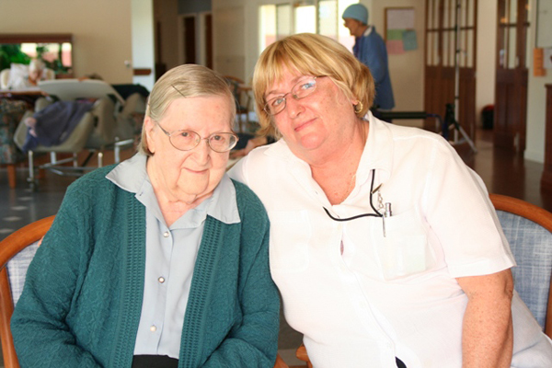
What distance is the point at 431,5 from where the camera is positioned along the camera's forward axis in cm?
1160

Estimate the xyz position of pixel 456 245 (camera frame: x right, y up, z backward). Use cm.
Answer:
(41, -14, -151)

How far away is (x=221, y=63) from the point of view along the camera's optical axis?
1848 centimetres

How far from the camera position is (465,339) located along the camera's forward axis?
1524 mm

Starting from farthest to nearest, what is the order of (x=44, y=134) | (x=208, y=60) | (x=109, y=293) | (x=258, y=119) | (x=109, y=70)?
1. (x=208, y=60)
2. (x=109, y=70)
3. (x=44, y=134)
4. (x=258, y=119)
5. (x=109, y=293)

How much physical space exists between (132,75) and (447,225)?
37.3 feet

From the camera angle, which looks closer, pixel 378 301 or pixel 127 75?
pixel 378 301

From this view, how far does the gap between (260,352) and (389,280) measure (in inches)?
13.6

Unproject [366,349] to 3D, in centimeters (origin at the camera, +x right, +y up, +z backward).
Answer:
(21, -39, -157)

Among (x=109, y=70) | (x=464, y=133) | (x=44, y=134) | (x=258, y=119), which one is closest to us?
(x=258, y=119)

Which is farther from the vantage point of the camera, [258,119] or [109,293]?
[258,119]

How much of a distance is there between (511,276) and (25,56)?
11210mm

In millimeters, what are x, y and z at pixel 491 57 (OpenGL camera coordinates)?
(3938, 2309, -12141)

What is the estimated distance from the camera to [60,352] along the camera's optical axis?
1.43 metres

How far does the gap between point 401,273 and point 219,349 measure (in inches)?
18.0

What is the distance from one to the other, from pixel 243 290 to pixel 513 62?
8586mm

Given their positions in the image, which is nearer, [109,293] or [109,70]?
[109,293]

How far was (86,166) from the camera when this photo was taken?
24.9 feet

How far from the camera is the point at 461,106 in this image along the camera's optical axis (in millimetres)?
10727

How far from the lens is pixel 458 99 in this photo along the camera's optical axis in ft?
34.2

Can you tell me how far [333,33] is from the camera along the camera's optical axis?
13641mm

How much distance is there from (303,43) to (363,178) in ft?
1.18

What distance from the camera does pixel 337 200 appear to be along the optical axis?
165 cm
